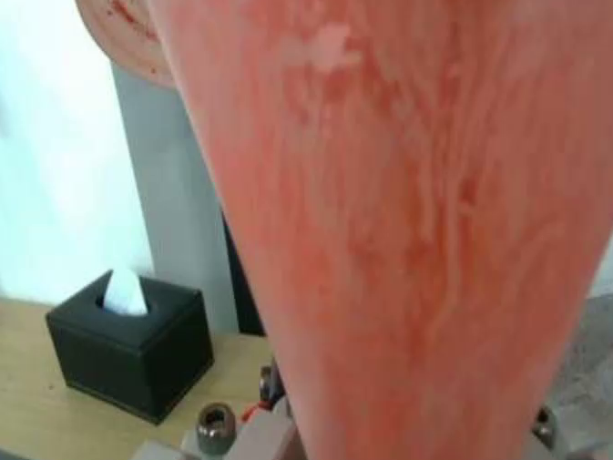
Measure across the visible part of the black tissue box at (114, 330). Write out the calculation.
Actual size ≈ 22.6 cm
Endpoints: (57, 306), (207, 369)
Size in pixels = √((207 - 57)² + (369 - 306)²) = 163 px
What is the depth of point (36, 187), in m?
0.796
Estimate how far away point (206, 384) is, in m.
0.635
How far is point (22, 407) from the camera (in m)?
0.650
